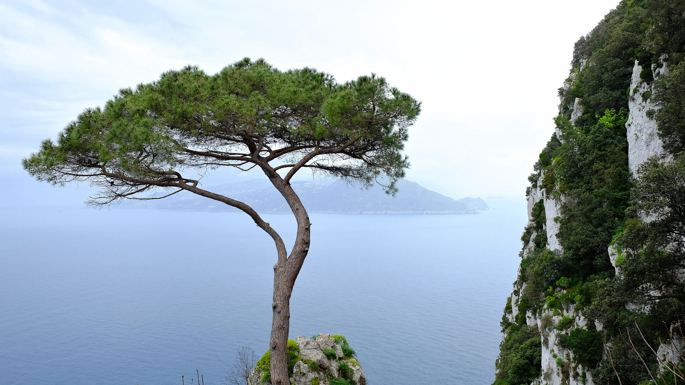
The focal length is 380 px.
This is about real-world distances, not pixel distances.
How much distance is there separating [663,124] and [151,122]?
15029mm

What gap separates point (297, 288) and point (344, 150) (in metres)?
59.4

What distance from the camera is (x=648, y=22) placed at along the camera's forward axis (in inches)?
676

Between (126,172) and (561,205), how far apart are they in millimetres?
17991

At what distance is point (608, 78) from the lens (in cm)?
1938

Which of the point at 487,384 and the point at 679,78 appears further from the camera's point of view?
the point at 487,384

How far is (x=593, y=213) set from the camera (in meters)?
15.7

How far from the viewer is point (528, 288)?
19219mm

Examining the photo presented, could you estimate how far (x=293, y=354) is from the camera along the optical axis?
41.6ft

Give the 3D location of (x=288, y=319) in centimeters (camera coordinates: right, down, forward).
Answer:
(-139, 325, 972)

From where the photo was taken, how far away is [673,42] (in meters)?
13.0

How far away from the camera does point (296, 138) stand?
452 inches

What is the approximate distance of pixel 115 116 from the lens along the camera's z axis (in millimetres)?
9625

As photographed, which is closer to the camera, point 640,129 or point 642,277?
point 642,277

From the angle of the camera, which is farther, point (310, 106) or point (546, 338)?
point (546, 338)

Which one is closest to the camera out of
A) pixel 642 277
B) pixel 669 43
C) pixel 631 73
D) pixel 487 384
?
pixel 642 277

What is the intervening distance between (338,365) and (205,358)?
1301 inches

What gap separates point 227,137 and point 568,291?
14984 millimetres

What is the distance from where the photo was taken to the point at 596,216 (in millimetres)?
15641

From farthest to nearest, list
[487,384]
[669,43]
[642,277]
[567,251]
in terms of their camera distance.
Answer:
[487,384]
[567,251]
[669,43]
[642,277]

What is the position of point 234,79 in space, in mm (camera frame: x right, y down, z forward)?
(-3049, -3180, 10680)

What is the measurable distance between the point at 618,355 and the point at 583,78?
17.2 metres

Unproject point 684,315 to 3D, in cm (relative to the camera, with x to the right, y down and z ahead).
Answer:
(830, 298, 920)
